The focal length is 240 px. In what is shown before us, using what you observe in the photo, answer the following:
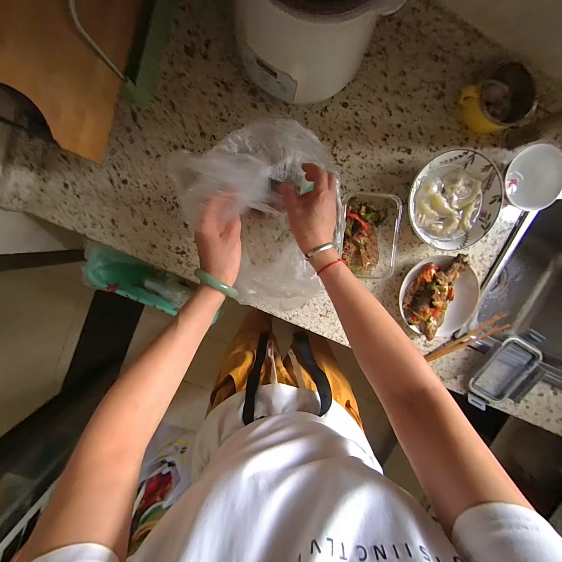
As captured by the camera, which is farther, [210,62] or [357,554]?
[210,62]

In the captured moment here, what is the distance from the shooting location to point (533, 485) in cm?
90.2

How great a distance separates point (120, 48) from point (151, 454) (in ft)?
4.83

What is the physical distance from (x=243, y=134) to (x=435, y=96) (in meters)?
0.38

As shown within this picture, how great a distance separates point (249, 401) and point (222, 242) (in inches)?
10.59

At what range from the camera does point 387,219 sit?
1.619 ft

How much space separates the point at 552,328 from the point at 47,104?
1.23m

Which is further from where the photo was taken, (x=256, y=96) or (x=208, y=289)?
(x=256, y=96)

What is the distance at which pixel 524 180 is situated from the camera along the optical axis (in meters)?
0.47

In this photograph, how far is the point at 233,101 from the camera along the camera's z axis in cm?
44.1

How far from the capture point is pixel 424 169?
436mm

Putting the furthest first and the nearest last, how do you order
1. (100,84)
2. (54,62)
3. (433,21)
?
(433,21)
(100,84)
(54,62)

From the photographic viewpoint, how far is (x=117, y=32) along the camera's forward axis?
1.142 feet

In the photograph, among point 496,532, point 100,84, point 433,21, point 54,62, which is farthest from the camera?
point 433,21

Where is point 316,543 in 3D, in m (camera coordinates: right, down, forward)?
(0.025, 0.185, 0.172)

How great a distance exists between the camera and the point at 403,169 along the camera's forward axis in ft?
1.56

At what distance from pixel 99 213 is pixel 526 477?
1597 millimetres

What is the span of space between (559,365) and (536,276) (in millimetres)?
257

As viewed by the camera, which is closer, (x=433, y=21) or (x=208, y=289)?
(x=208, y=289)

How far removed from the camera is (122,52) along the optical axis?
1.200ft

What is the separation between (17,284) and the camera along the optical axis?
1521 mm

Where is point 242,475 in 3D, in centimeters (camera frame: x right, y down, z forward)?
(-3.6, 18.1, 22.7)

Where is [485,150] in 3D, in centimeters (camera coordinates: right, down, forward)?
(39.6, -25.3, 47.4)
